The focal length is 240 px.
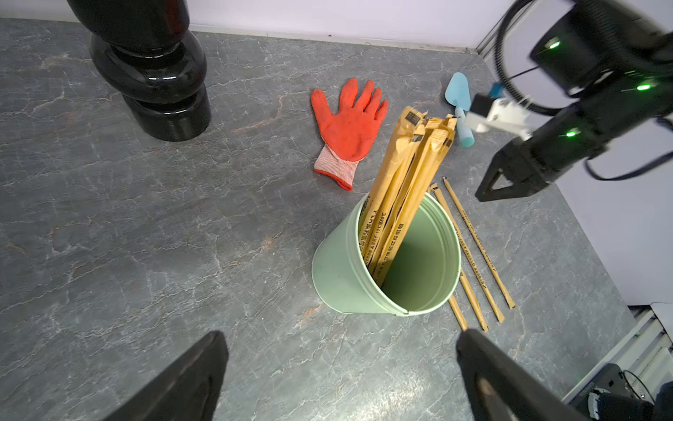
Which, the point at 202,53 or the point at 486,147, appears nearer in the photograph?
the point at 202,53

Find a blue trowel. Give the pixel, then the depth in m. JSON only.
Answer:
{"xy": [459, 96], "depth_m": 0.554}

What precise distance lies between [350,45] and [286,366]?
0.558 meters

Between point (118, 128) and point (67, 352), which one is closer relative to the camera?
point (67, 352)

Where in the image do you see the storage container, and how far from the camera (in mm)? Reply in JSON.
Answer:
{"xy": [344, 271], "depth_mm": 209}

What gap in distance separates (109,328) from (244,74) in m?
0.367

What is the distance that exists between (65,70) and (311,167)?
0.341m

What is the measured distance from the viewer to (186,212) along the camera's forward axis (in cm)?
30.2

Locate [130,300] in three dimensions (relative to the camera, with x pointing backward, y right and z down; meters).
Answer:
(-0.256, -0.218, 0.089)

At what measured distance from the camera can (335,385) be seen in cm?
28.8

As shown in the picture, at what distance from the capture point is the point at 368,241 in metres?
0.226

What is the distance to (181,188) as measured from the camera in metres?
0.310

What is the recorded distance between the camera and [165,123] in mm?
297

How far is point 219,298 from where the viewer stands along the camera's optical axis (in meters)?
0.281

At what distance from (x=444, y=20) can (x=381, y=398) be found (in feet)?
2.462

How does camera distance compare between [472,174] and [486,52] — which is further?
[486,52]

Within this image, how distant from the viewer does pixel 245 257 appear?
305mm

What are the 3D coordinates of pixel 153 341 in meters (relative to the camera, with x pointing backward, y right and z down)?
(-0.251, -0.189, 0.126)

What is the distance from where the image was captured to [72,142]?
0.289 metres
